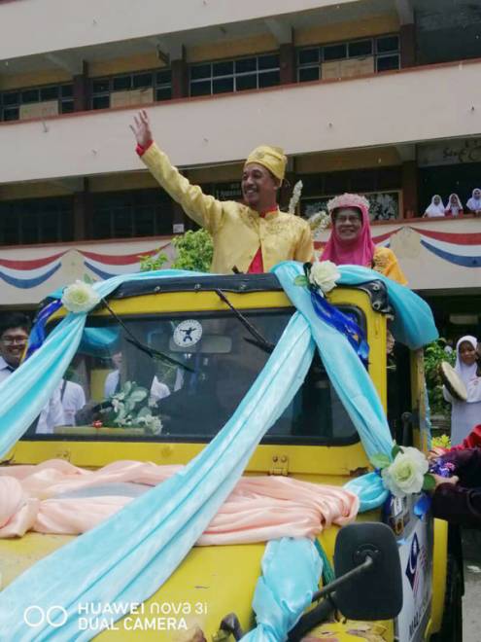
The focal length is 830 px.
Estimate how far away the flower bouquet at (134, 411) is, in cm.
315.5
